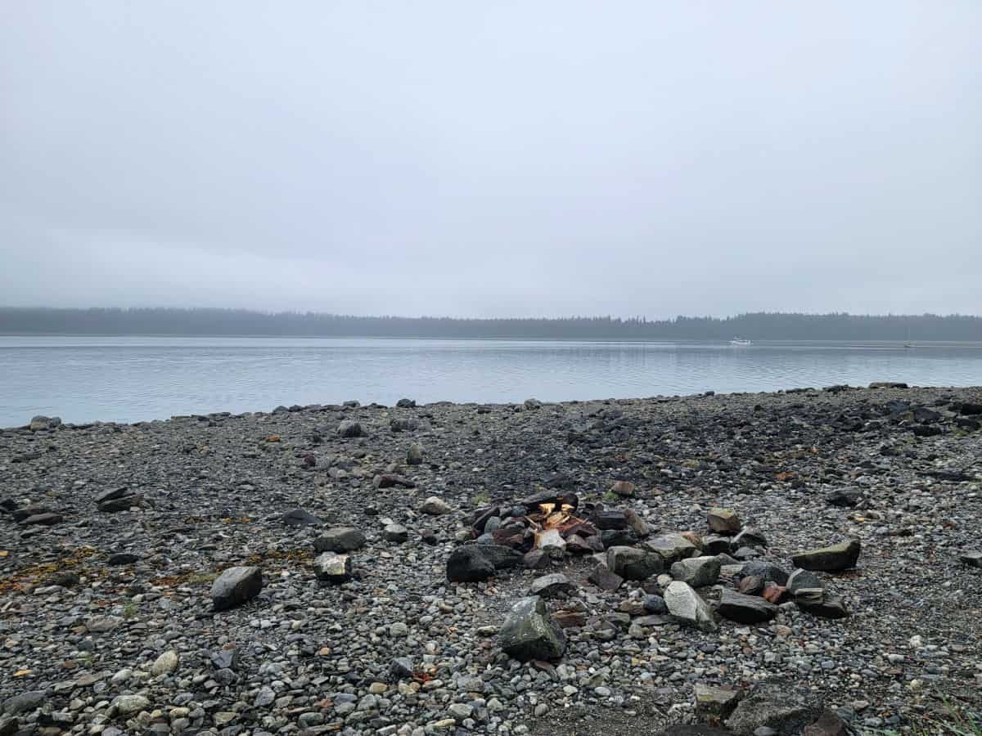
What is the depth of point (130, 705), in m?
4.43
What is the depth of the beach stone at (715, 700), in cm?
419.1
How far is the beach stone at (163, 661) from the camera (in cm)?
496.1
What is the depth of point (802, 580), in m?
5.79
